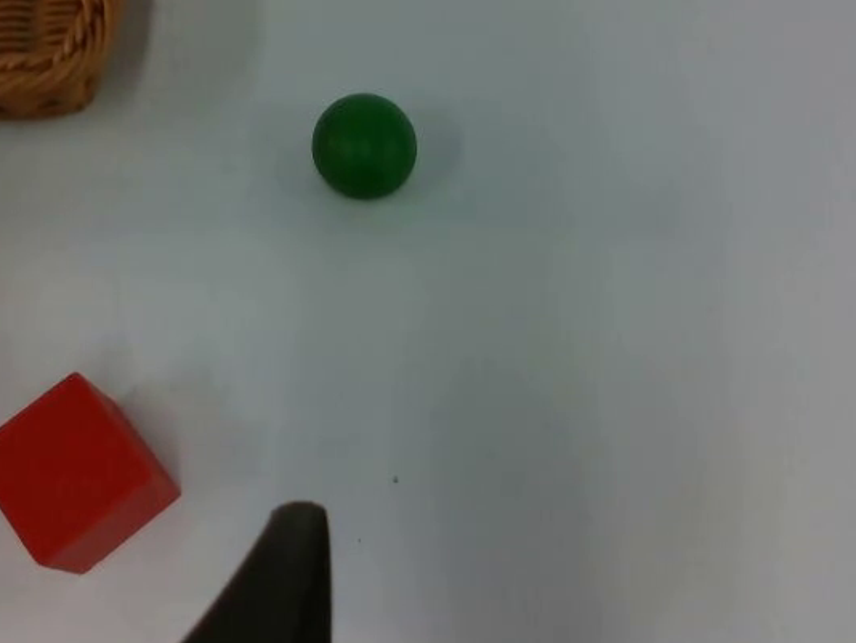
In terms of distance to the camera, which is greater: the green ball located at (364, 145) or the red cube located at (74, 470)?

My answer is the green ball.

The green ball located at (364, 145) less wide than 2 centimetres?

No.

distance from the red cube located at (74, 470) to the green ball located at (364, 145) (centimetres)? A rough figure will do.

About 17 centimetres.

